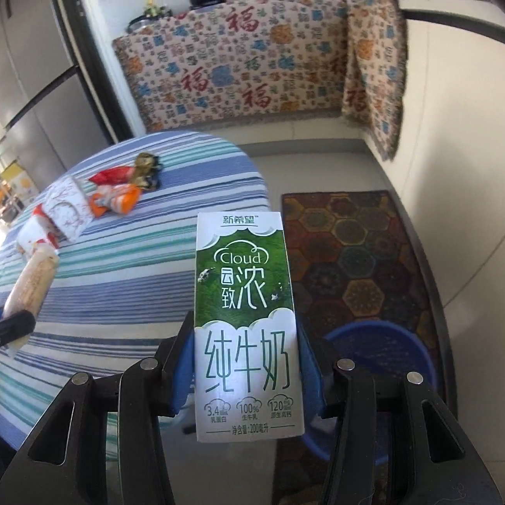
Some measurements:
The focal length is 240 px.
In a per-half count of items, which half's total, left or right, does the blue bin seen at x=403, y=350 add to?
a. right
b. left
Answer:
a.
If someone accidentally deleted half the image and the part of the blue bin seen at x=403, y=350 survived, which half went, left or right?
a. right
b. left
Answer:
b.
